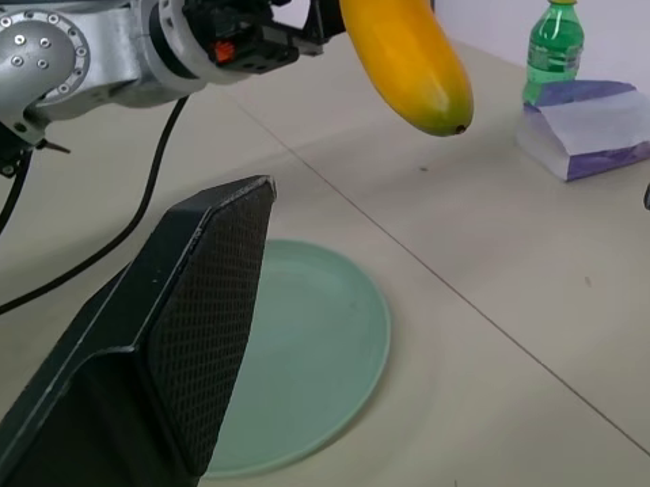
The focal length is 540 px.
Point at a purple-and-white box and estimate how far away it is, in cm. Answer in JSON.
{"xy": [586, 128], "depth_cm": 55.6}
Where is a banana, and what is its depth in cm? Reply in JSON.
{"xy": [414, 69], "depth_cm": 24.1}
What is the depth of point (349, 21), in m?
0.254
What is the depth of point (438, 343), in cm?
37.2
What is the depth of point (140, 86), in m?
0.298
